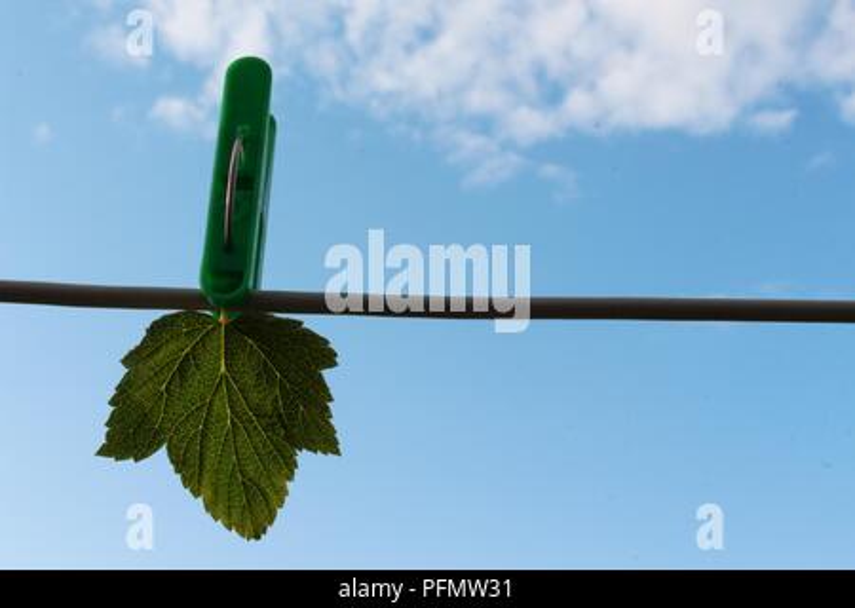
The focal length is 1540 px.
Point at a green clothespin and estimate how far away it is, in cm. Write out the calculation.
Location: (240, 187)
Edges: (227, 312), (253, 57)
Apparent span = sqrt((253 - 227)**2 + (312 - 57)**2) = 256 px
Actual span ~ 6.8 cm
Depth = focal length * actual span / apparent span = 1540 * 6.8 / 256 = 40.9 cm
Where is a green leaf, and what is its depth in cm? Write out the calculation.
Location: (227, 409)
Edges: (118, 384), (335, 436)
Apparent span = sqrt((335 - 118)**2 + (436 - 384)**2) = 223 px
Actual span ~ 6.5 cm
Depth = focal length * actual span / apparent span = 1540 * 6.5 / 223 = 44.9 cm
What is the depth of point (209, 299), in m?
0.39
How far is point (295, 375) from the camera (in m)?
0.45
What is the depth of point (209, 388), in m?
0.45
